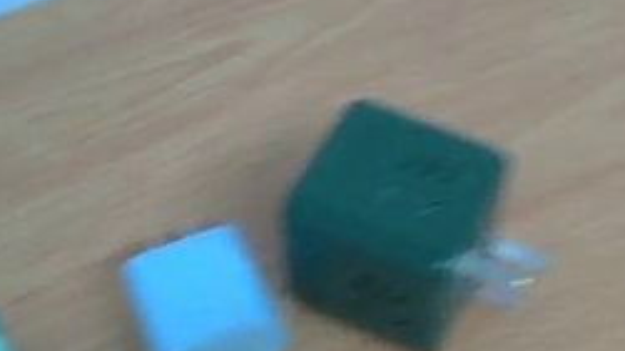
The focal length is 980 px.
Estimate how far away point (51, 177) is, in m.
0.372
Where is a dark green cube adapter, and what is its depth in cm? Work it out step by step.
Pixel: (394, 207)
Edges: (374, 335), (457, 135)
Apparent size = sqrt((457 - 374)**2 + (335 - 135)**2) = 217 px
Real size ~ 7.0 cm
Distance = focal length * real size / apparent size = 980 * 7.0 / 217 = 31.6 cm
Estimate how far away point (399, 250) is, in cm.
29.0
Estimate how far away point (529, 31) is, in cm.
41.4
